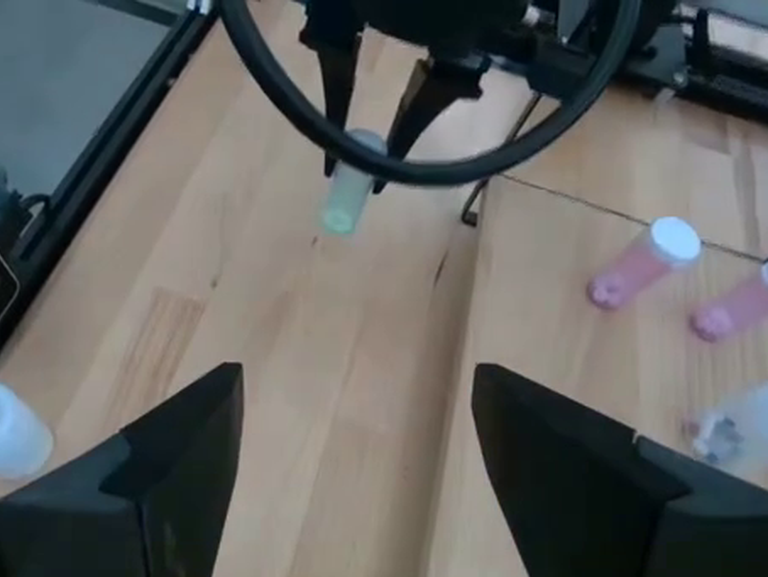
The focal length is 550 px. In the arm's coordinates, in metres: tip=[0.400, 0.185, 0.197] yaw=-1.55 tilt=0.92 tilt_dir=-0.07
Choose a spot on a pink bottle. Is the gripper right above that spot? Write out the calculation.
Pink bottle: pixel (665, 247)
Going straight down, the gripper lands at: (283, 549)
Error right in the picture ≈ 0.183 m
Error up in the picture ≈ 0.131 m
Picture right, in the arm's axes = (cos(yaw), sin(yaw)) = (cos(-1.55), sin(-1.55)) = (0.021, -1.000)
Picture up, in the arm's axes = (-sin(yaw), cos(yaw)) = (1.000, 0.021)
Move = error right × picture right + error up × picture up = 0.183 × (0.021, -1.000) + 0.131 × (1.000, 0.021) = (0.135, -0.180) m
New position = tip + move = (0.400, 0.185) + (0.135, -0.180) = (0.535, 0.005) m
Length of the move = √(0.135² + (-0.180)²) = 0.225 m
Lined up (within 0.02 m)? 0.225 ≥ 0.02, so no
